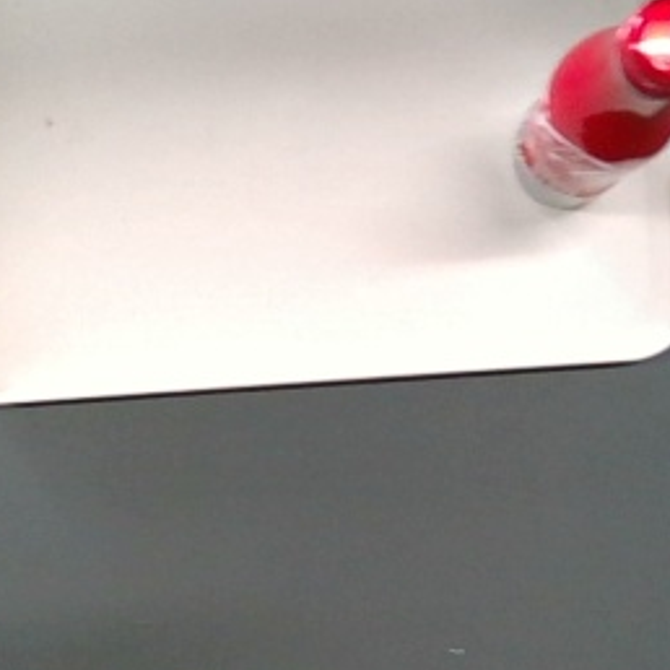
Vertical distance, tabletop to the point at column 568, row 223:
0.0 inches
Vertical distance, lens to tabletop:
19.8 inches
